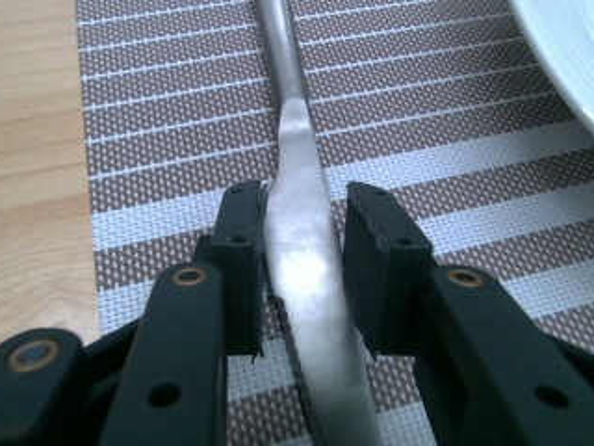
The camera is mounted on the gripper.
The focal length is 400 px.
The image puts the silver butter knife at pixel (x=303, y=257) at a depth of 10.6 cm.
